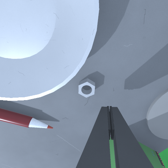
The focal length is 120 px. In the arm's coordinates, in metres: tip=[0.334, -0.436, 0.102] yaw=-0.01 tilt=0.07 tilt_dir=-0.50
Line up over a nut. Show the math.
Nut: at (85, 91)
Where the gripper would land: (107, 98)
Offset right in the picture ≈ -0.024 m
Offset up in the picture ≈ 0.013 m
Picture right, in the arm's axes = (cos(yaw), sin(yaw)) = (cos(-0.01), sin(-0.01)) = (1.000, -0.010)
Picture up, in the arm's axes = (-sin(yaw), cos(yaw)) = (0.010, 1.000)
Move = offset right × picture right + offset up × picture up = -0.024 × (1.000, -0.010) + 0.013 × (0.010, 1.000) = (-0.024, 0.013) m
New position = tip + move = (0.334, -0.436) + (-0.024, 0.013) = (0.310, -0.423) m
Length of the move = √((-0.024)² + 0.013²) = 0.027 m
Already lined up (within 0.02 m)? 0.027 ≥ 0.02, so no
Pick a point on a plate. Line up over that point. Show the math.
Plate: at (20, 45)
Where the gripper would land: (107, 98)
Offset right in the picture ≈ -0.077 m
Offset up in the picture ≈ 0.059 m
Picture right, in the arm's axes = (cos(yaw), sin(yaw)) = (cos(-0.01), sin(-0.01)) = (1.000, -0.010)
Picture up, in the arm's axes = (-sin(yaw), cos(yaw)) = (0.010, 1.000)
Move = offset right × picture right + offset up × picture up = -0.077 × (1.000, -0.010) + 0.059 × (0.010, 1.000) = (-0.076, 0.060) m
New position = tip + move = (0.334, -0.436) + (-0.076, 0.060) = (0.258, -0.376) m
Length of the move = √((-0.076)² + 0.060²) = 0.097 m
Already lined up (within 0.02 m)? 0.097 ≥ 0.02, so no
